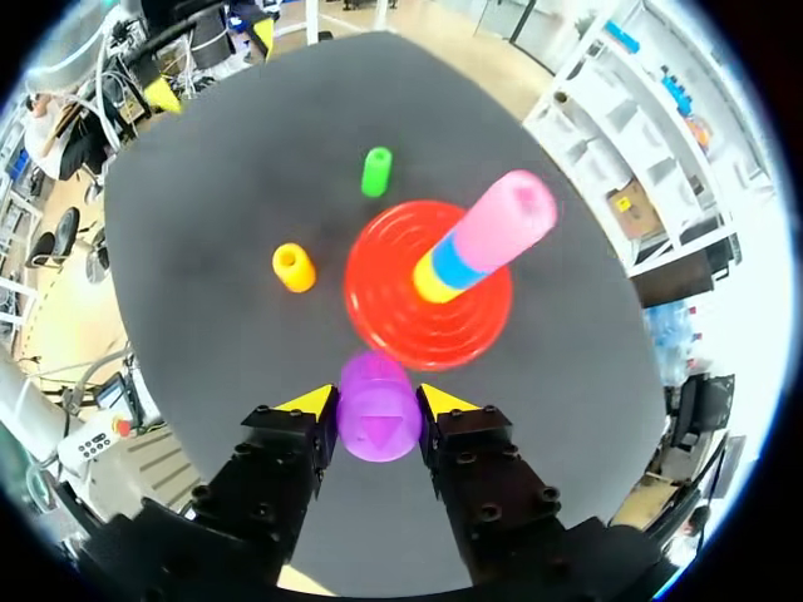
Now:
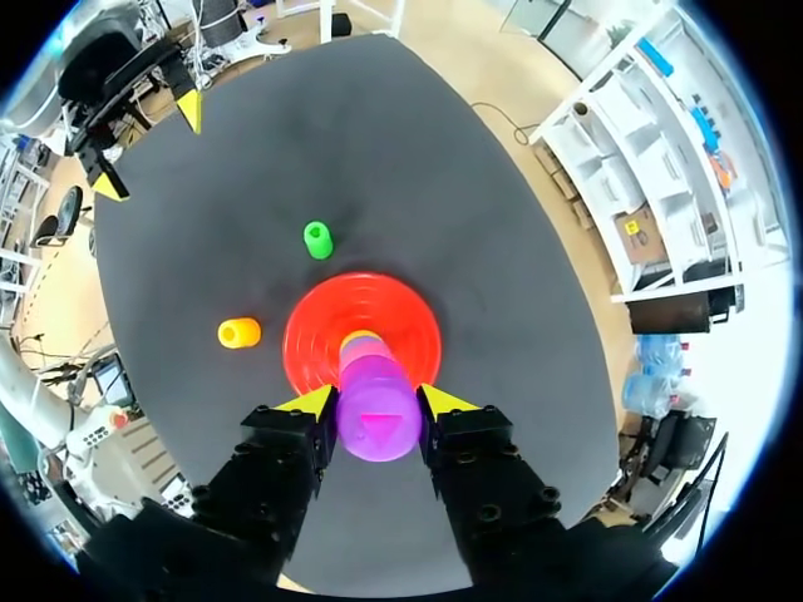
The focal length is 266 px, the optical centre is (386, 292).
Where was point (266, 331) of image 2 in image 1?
[320, 270]
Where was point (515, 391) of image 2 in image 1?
[574, 320]
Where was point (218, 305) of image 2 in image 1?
[259, 250]
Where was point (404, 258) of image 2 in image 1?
[453, 195]
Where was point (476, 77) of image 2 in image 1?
hidden
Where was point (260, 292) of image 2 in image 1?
[310, 231]
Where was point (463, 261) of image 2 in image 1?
hidden
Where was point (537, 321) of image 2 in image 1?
[576, 253]
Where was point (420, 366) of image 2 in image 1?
[494, 287]
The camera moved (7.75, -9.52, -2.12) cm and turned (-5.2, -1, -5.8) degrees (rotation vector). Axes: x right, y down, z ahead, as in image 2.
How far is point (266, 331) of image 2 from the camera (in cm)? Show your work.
In image 1: (320, 270)
Lens distortion: too large to triangulate
Depth ≈ 27.6 cm
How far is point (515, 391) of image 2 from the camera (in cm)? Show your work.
In image 1: (574, 320)
Lens distortion: too large to triangulate
Depth ≈ 30.4 cm
